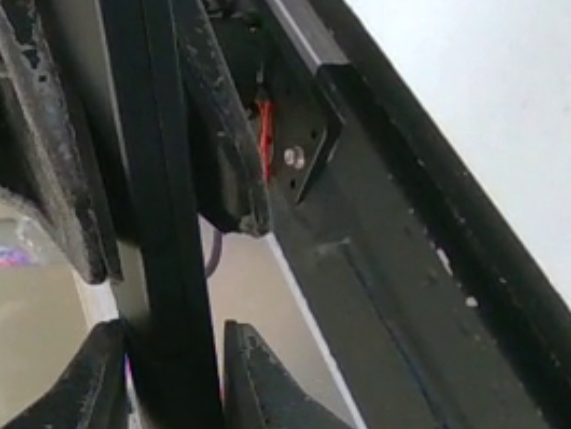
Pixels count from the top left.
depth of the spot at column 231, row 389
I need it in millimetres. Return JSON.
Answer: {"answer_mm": 114}
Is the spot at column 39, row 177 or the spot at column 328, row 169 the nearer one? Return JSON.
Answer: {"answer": "spot at column 39, row 177"}
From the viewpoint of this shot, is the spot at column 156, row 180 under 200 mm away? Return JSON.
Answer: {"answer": true}
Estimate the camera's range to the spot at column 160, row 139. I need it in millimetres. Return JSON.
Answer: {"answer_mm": 109}
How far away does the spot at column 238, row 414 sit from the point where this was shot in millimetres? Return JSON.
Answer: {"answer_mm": 108}
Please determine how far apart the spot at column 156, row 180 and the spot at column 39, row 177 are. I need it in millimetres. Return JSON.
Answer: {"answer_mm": 30}
